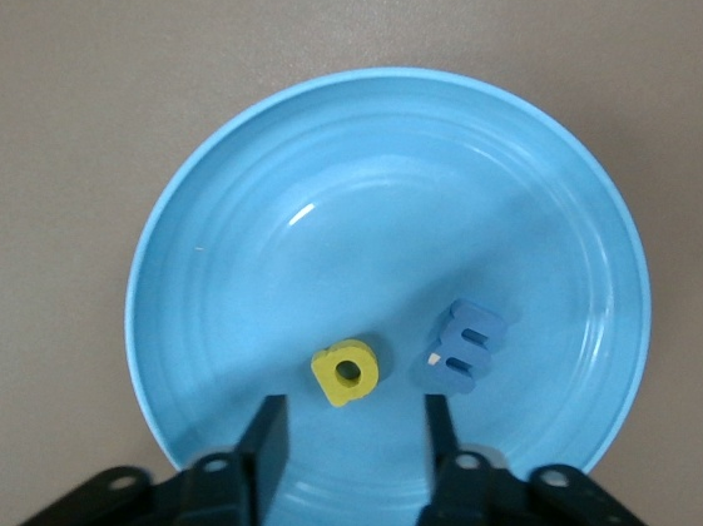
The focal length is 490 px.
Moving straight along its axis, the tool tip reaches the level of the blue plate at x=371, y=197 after 4 cm.
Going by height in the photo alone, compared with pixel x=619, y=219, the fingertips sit lower.
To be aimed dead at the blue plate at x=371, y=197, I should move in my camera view up.
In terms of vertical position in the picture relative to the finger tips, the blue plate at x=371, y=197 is further up.
